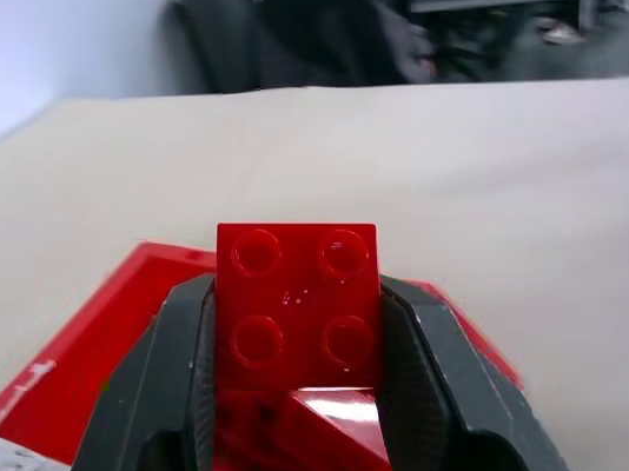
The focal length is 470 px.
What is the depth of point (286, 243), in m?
0.089
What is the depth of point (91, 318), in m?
0.223
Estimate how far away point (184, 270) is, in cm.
23.2
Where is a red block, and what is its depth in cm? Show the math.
Position in the image: (298, 289)
Edge pixels: (298, 224), (298, 387)
Size in pixels = 387 − 224 = 163 px
Real size ≈ 3.0 cm
Depth = focal length × real size ÷ size in pixels = 470 × 3.0 ÷ 163 = 8.7 cm
